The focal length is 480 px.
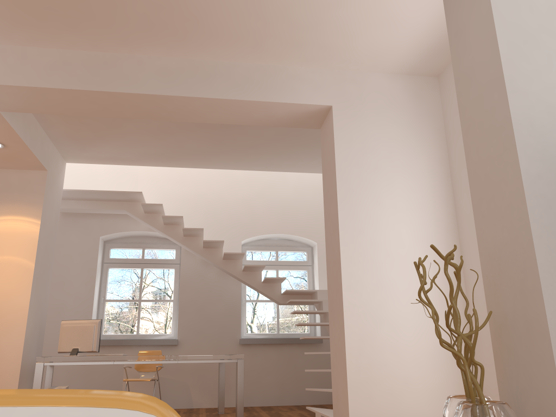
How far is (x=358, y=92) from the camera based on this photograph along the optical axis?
15.4ft

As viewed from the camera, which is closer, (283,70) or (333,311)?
(333,311)

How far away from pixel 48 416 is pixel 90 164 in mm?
8352

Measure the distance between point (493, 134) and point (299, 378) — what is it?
21.0 ft

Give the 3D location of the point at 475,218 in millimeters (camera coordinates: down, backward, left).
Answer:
(41, -2084, -857)

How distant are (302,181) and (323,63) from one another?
4.10 m

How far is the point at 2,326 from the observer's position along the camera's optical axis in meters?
5.45

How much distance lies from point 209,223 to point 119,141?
241 cm

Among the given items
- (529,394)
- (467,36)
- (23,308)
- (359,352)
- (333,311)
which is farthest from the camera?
(23,308)

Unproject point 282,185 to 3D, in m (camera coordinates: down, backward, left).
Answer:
(-0.41, -8.54, -0.07)

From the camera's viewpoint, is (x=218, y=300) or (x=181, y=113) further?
(x=218, y=300)

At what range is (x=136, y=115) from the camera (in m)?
4.74

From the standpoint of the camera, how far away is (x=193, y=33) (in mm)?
4178

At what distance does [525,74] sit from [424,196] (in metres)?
2.58

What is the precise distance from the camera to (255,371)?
753 centimetres

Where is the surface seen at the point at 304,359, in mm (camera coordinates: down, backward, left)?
(2409, -7698, -430)

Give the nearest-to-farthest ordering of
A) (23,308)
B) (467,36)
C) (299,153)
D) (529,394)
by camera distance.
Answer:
(529,394)
(467,36)
(23,308)
(299,153)

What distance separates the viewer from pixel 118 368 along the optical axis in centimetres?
725

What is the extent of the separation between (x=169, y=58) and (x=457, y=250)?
3182 millimetres

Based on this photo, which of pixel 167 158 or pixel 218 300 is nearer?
pixel 167 158

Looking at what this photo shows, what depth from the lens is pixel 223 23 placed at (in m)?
4.05

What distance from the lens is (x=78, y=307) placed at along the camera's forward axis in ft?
24.4

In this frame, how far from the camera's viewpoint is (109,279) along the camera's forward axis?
964 cm
